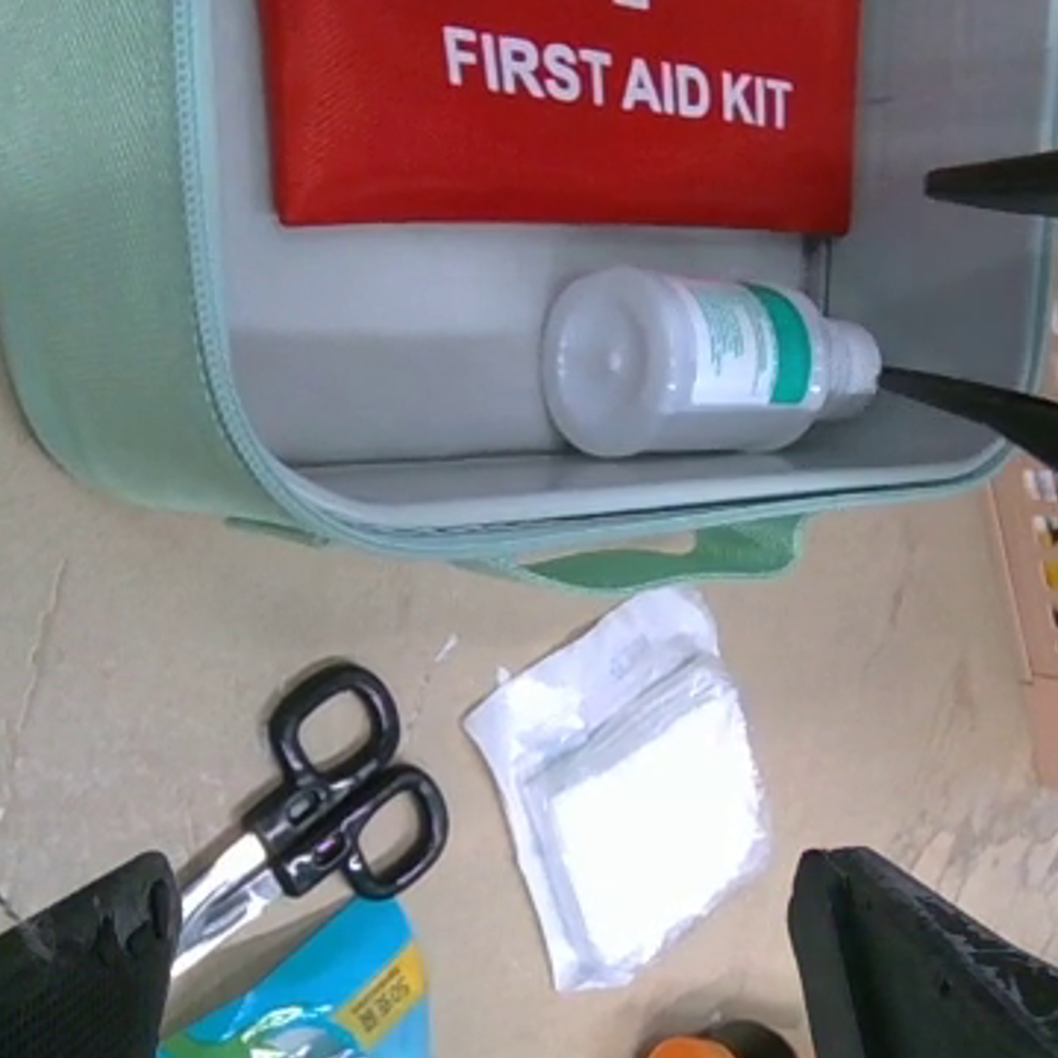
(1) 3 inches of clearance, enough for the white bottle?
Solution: yes
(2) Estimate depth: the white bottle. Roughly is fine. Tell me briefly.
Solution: Looks like 12 inches.
